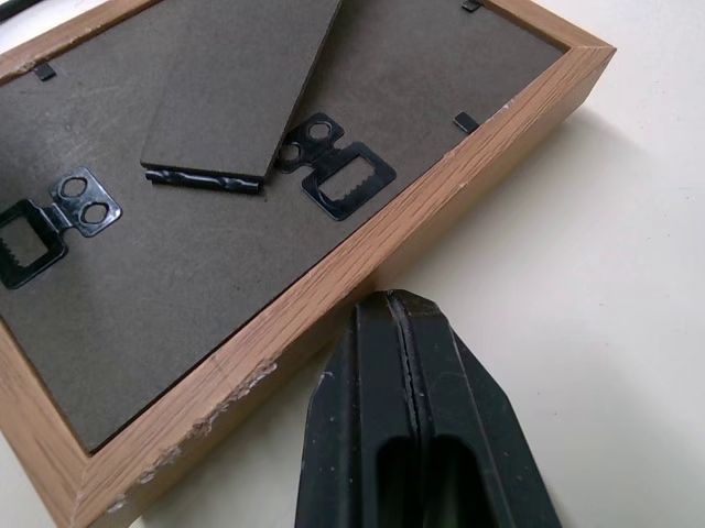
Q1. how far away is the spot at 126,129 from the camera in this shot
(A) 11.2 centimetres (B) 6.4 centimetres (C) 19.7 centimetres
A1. (A) 11.2 centimetres

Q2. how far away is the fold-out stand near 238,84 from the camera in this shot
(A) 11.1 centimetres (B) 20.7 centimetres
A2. (A) 11.1 centimetres

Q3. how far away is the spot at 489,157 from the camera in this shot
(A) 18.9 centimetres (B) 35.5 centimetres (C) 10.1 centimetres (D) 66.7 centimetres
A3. (C) 10.1 centimetres

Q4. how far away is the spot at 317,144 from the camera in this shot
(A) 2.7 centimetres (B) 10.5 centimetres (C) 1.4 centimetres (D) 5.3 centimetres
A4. (B) 10.5 centimetres

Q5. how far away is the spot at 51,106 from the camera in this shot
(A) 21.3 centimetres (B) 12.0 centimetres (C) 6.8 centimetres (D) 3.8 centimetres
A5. (B) 12.0 centimetres

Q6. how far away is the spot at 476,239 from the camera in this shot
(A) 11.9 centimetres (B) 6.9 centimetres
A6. (A) 11.9 centimetres

